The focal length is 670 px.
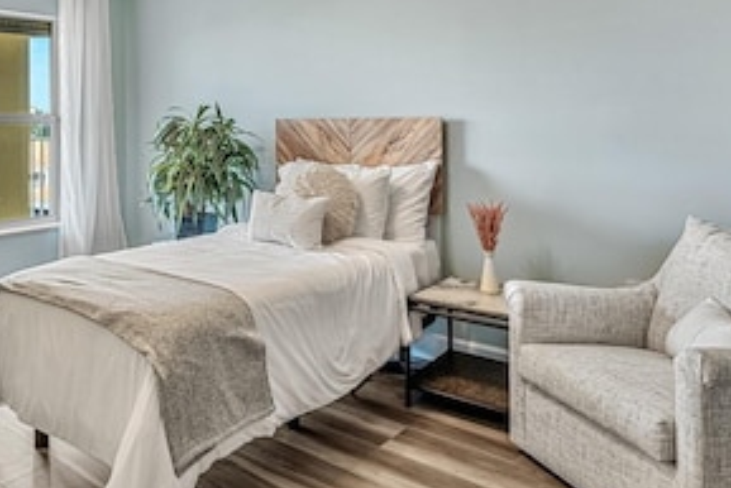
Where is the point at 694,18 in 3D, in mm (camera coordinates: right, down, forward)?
(1333, -980, 3159)

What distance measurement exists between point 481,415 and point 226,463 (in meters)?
1.19

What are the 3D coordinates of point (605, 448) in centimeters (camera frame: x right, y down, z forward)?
(71, 62, 256)

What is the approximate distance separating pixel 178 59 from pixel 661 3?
3.05 m

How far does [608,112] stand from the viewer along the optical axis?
3390 mm

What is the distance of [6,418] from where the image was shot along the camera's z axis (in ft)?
9.28

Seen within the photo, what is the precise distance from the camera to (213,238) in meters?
3.44

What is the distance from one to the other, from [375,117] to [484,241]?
3.27 feet

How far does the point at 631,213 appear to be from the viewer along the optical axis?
3.42 metres

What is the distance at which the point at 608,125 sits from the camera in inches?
134

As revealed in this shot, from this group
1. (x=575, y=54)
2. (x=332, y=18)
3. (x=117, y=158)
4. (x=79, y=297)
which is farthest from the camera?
(x=117, y=158)

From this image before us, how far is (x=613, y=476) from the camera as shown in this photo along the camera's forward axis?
2.55 m

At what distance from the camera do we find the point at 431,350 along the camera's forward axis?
3939mm

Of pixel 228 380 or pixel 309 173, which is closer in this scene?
pixel 228 380

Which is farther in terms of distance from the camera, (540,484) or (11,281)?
(540,484)

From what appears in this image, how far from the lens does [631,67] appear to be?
331 centimetres

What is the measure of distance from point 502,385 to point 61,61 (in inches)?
137

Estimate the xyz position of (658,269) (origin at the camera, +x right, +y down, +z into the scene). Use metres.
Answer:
(1.20, 0.07, 3.39)

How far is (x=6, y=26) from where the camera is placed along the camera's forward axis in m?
4.15

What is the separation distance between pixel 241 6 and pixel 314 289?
8.05ft

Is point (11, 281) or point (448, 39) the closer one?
point (11, 281)

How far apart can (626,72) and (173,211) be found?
270 centimetres

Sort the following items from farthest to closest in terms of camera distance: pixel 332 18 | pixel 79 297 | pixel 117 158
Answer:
pixel 117 158 → pixel 332 18 → pixel 79 297
